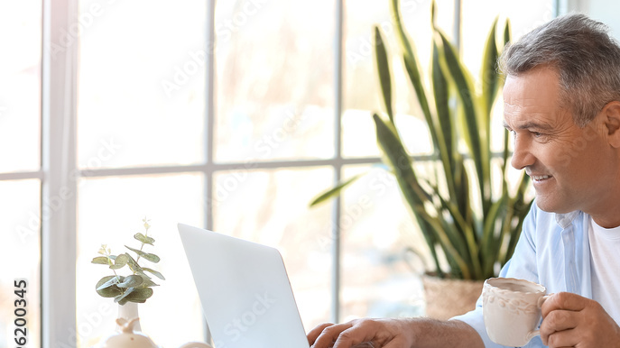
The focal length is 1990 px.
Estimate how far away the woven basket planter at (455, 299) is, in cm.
405.6
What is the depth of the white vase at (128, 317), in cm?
247.5
